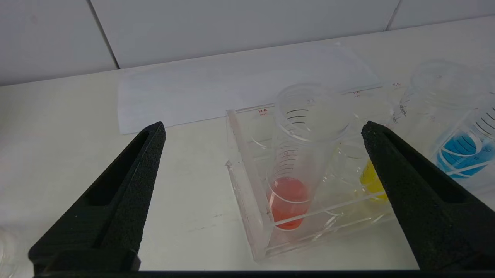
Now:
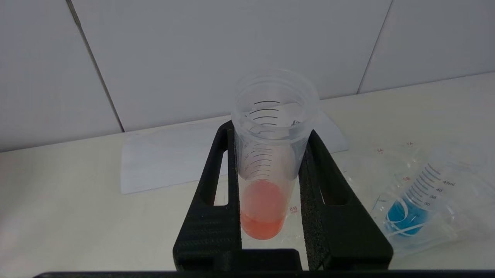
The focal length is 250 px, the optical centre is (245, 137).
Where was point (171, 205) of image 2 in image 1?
[176, 145]
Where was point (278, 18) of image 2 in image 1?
out of view
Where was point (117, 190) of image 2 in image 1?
[113, 129]
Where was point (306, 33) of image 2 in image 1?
out of view
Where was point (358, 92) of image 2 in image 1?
[387, 28]
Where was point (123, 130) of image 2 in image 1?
[118, 67]
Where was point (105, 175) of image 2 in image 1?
[100, 114]
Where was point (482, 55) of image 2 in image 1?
out of view
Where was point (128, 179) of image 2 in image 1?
[126, 118]
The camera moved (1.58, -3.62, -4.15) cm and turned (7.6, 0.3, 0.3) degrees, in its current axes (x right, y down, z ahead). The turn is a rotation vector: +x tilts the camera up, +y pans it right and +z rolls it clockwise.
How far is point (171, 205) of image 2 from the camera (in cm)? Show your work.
In image 1: (176, 145)
Lens distortion: small
Without the rotation = (176, 145) rotated by (-7.6, -0.3, -0.3) degrees = (174, 179)
Shift in y = 179 - 205 = -26 px
Pixels from centre = 179 - 137 = 42 px
Depth = (focal length * move down - pixels from centre * move ahead) / shift = (250 * (-3.62) - 42 * (-4.15)) / (-26) = (-905 - (-174.3)) / (-26) = -730.7 / (-26) = 28.1 cm
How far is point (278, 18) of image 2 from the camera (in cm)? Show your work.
In image 1: out of view, so can't triangulate
Depth ~ 32.2 cm
